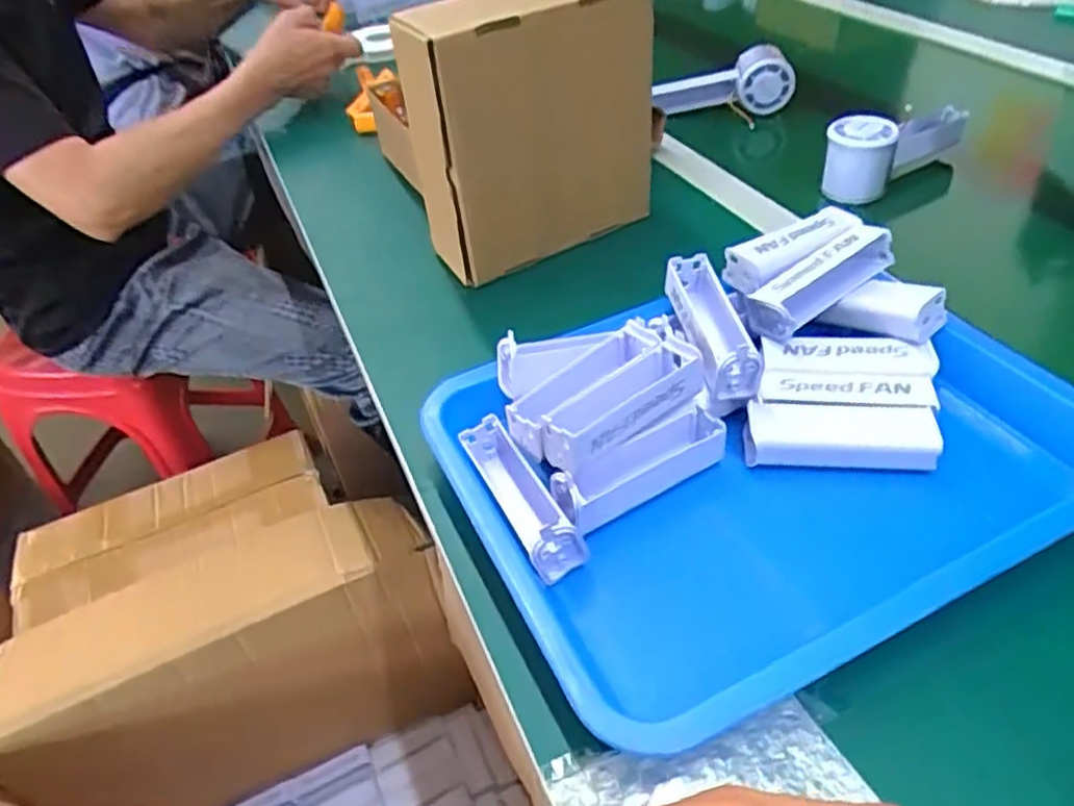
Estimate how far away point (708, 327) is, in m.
0.444
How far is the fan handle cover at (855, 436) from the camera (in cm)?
42.5
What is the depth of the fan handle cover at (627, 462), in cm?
41.1
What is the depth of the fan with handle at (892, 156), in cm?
68.6
